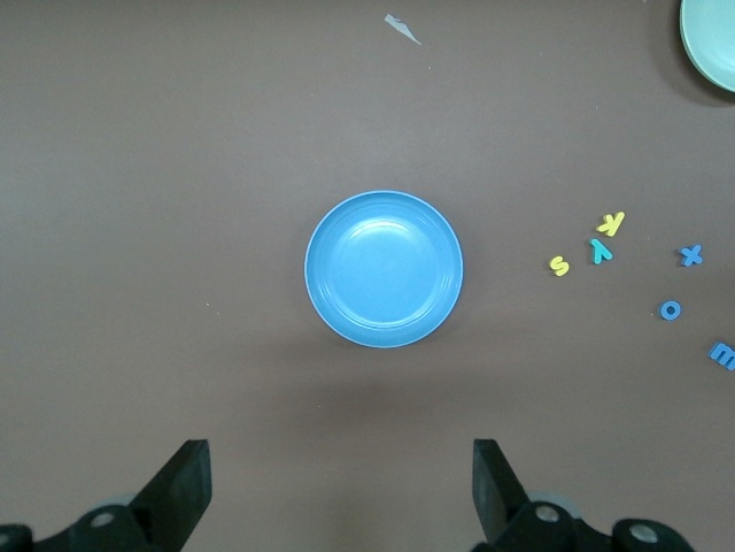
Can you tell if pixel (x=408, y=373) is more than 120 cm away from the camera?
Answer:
no
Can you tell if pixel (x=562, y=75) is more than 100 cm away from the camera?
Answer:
no
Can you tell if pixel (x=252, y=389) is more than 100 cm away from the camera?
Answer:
no
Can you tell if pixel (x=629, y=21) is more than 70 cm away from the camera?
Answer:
no
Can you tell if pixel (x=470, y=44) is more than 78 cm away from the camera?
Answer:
no
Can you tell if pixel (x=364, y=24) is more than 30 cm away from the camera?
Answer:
yes
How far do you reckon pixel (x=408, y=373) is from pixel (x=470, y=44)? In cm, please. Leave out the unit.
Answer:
42.1
